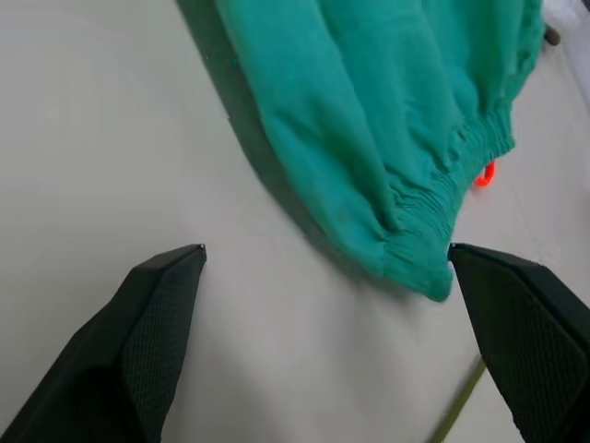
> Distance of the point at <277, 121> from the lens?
110 millimeters
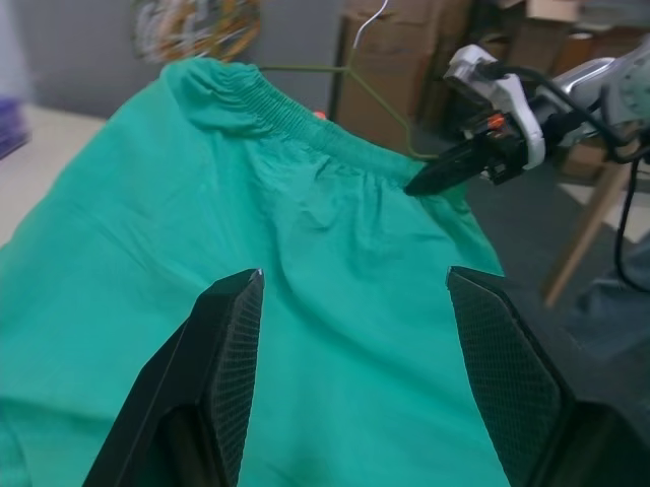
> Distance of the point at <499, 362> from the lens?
78 millimeters
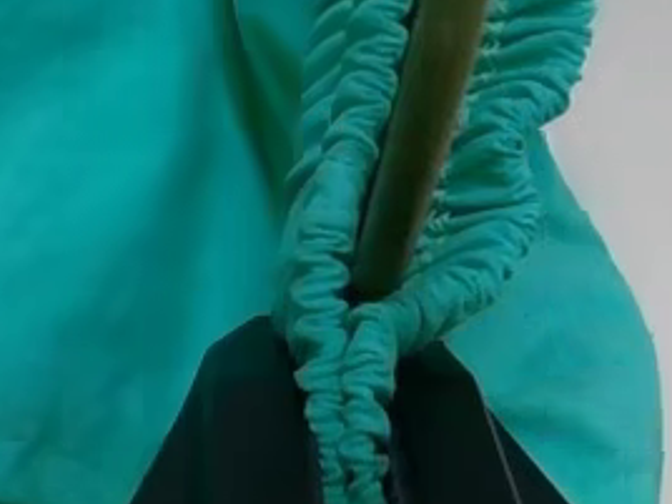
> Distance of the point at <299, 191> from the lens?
80 millimeters
